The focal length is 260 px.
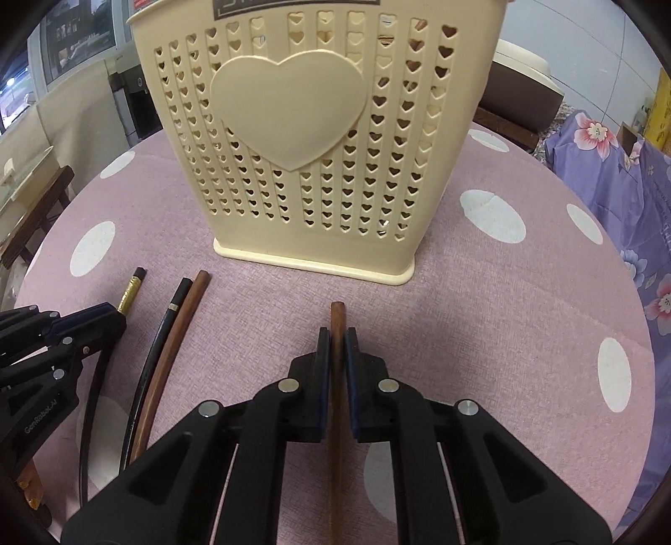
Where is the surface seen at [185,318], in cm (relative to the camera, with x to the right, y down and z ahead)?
(-8.8, 2.8, 13.1)

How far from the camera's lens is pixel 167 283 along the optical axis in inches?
5.83

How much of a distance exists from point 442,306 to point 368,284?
1.85 inches

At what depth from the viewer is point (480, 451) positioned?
46 millimetres

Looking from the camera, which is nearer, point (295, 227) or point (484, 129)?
point (295, 227)

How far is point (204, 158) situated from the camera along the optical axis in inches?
3.97

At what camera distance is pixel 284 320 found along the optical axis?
0.449ft

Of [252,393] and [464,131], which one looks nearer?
[464,131]

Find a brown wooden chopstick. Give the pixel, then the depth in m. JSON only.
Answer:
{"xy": [336, 312], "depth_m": 0.136}

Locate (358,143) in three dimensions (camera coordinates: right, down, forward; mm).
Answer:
(8, -46, 85)

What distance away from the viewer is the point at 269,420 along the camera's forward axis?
6.0cm

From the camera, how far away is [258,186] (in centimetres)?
11.3

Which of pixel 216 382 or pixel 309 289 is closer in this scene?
pixel 216 382

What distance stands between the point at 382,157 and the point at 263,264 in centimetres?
10.2

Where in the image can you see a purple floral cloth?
[621,176]

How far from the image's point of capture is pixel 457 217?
19.0cm

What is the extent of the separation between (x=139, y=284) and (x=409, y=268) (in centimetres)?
18.5

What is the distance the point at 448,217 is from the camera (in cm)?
19.0

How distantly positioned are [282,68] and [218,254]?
12.9 cm
